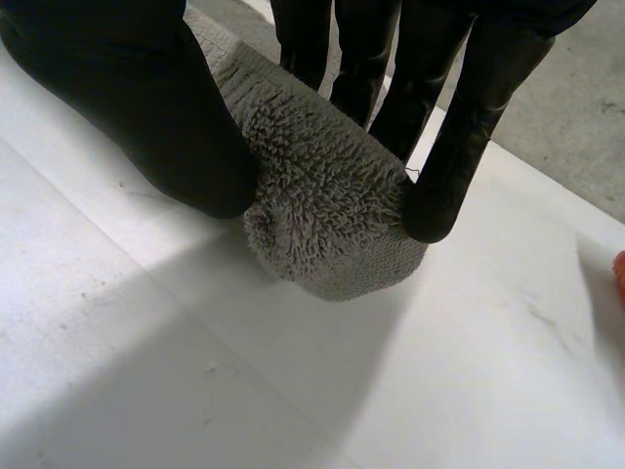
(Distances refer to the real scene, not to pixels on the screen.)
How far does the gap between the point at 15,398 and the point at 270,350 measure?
7.2 centimetres

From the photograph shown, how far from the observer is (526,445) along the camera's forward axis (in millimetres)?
149

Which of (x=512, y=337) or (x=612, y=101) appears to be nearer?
(x=512, y=337)

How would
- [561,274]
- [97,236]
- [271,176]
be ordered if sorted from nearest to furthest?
[271,176] → [97,236] → [561,274]

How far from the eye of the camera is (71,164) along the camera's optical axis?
0.538 feet

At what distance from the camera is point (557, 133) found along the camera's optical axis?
0.52 metres

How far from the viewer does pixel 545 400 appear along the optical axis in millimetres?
174

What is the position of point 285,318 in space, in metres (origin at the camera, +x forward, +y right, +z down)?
(0.148, -0.009, 0.033)

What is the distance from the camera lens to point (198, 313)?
13.5 cm

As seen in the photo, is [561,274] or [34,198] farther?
[561,274]

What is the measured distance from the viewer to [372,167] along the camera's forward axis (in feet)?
0.39

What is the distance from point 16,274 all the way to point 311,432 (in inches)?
4.09

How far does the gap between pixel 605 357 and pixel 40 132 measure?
0.32 meters

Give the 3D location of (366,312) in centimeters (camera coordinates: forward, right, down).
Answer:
(17.0, 2.5, 3.6)

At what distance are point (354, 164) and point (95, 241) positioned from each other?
0.319 feet

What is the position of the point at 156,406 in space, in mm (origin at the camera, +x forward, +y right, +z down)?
(106, -42, 49)

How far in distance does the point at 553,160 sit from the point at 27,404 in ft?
2.01

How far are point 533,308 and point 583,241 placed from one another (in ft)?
0.64

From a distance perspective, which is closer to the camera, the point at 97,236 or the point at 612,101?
the point at 97,236

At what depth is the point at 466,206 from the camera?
30.9 centimetres

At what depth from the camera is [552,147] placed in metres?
0.52

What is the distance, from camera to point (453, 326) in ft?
0.61

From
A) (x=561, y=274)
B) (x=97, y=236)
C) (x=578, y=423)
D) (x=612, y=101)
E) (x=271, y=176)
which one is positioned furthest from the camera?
(x=612, y=101)
